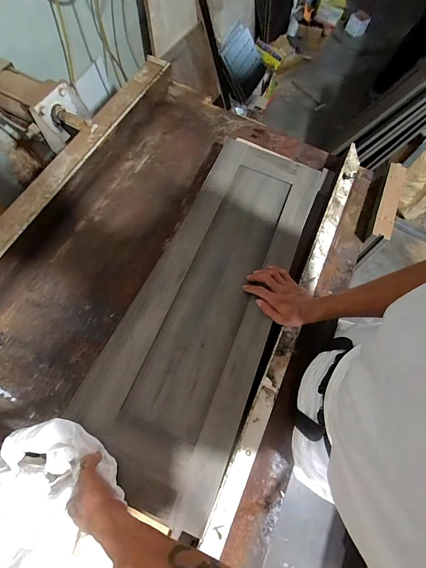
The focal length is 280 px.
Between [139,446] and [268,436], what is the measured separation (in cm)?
26.1

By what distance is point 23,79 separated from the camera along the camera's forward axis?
31.18 inches

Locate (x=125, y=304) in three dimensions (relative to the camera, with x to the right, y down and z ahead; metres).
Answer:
(-0.206, 0.049, 0.654)

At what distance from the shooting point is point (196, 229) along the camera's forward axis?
2.182 ft

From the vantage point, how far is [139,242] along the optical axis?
2.401ft

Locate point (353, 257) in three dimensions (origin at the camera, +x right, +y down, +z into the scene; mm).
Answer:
(387, -74, 763)

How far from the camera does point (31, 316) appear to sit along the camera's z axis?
62.1 cm

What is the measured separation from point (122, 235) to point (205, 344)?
1.196ft

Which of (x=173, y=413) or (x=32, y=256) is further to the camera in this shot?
(x=32, y=256)

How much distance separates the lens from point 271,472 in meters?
0.556

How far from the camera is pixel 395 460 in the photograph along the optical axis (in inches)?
8.48

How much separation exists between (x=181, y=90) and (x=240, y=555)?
1.228 metres

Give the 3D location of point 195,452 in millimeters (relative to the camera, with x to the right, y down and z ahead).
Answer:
(-32, 300, 493)

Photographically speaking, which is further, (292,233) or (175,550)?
(292,233)

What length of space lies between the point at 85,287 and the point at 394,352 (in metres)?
0.617

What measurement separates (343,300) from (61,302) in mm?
605

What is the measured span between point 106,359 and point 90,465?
6.78 inches

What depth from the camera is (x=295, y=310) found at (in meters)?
0.565

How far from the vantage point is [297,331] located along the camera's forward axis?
2.127 feet

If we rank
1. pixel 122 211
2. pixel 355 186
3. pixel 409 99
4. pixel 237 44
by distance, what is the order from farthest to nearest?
pixel 237 44 → pixel 409 99 → pixel 355 186 → pixel 122 211

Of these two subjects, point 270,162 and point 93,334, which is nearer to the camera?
point 93,334

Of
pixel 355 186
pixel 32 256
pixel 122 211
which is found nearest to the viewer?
pixel 32 256

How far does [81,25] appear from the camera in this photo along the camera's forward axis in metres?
1.007
